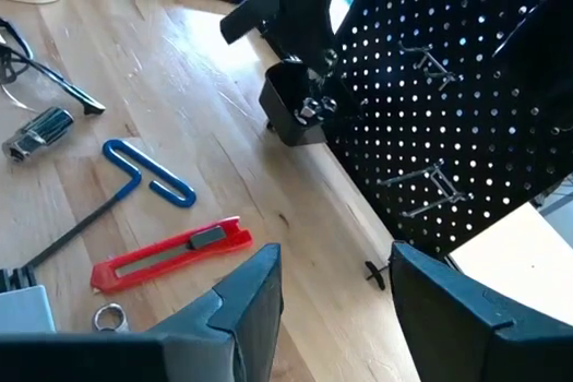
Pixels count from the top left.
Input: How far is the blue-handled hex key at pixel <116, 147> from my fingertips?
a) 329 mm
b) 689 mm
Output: a) 329 mm
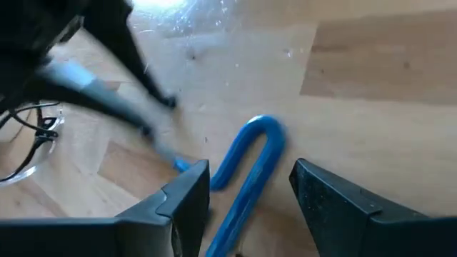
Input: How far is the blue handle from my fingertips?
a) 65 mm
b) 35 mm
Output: b) 35 mm
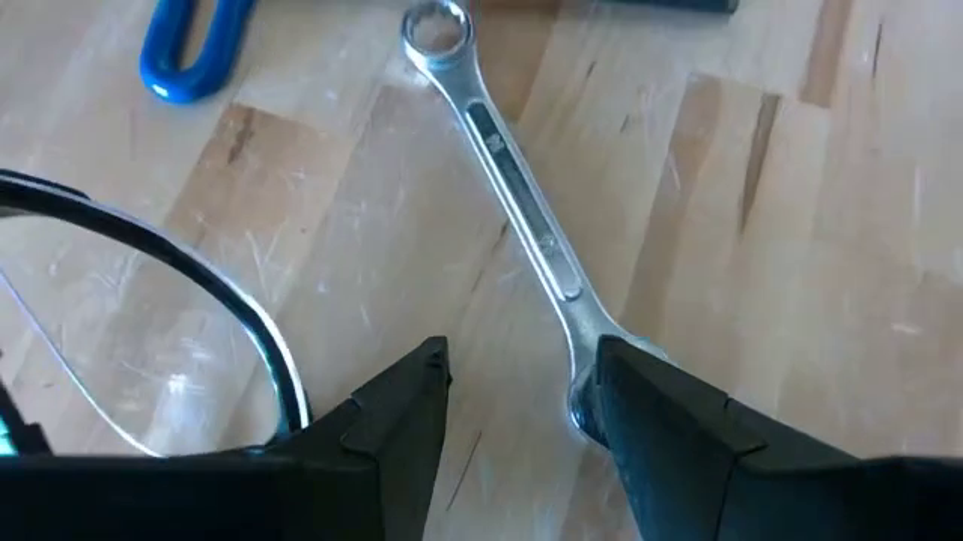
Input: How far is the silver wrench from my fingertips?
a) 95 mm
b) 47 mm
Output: a) 95 mm
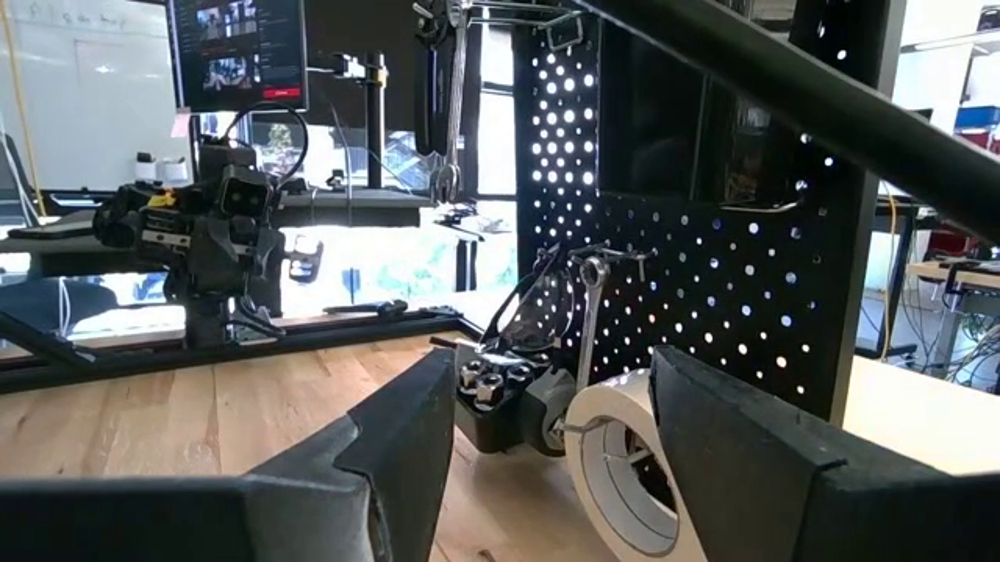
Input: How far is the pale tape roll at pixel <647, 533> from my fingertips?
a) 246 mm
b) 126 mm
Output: a) 246 mm
